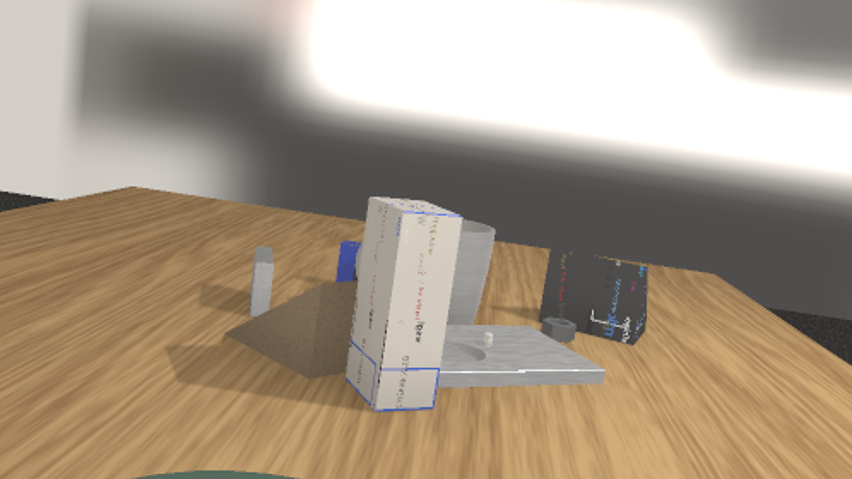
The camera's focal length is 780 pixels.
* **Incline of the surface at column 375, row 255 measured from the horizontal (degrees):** 90 degrees
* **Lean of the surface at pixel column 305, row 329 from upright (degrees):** 0 degrees
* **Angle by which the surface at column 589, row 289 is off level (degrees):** 90 degrees
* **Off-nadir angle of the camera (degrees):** 81 degrees
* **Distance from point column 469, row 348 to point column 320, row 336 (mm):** 131 mm
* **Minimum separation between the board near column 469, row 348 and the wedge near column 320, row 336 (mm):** 23 mm
